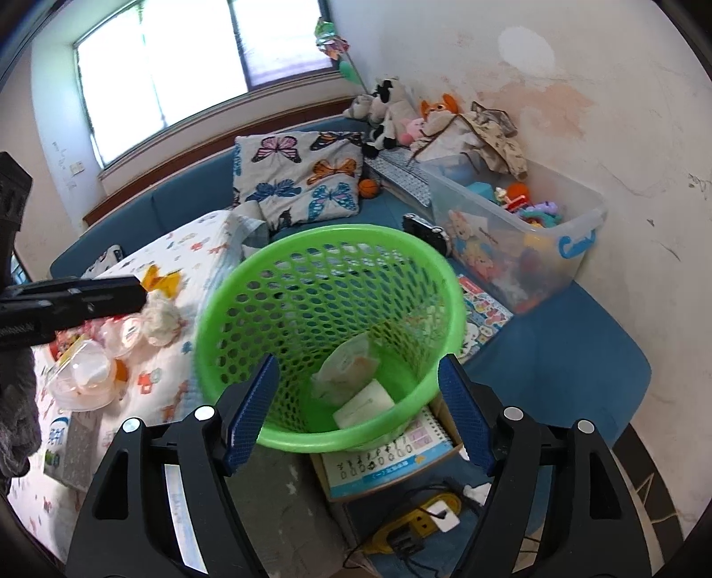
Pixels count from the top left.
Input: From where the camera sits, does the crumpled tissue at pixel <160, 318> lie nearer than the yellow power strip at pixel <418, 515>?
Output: yes
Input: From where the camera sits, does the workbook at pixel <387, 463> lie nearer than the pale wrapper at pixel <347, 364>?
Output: yes
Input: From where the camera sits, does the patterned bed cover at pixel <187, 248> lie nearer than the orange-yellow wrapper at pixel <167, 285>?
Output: no
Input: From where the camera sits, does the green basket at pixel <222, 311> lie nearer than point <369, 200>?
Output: yes
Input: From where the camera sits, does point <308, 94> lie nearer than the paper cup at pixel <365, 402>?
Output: no
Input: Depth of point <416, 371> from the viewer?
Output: 39.6 cm
